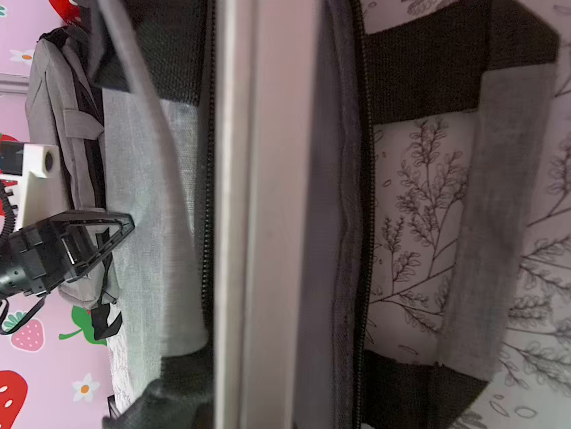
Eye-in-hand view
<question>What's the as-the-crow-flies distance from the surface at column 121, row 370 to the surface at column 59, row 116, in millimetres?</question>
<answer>It's about 472 mm.</answer>
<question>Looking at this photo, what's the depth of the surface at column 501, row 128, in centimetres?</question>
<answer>Maybe 13.2 cm.</answer>
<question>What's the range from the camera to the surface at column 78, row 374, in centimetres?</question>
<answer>Somewhere near 75.3 cm.</answer>
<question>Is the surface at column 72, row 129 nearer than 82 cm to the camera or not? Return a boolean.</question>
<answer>true</answer>
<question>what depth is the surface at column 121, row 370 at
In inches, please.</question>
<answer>It's 25.6 in away.</answer>
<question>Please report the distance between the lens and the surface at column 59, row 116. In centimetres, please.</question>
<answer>Its depth is about 45.9 cm.</answer>
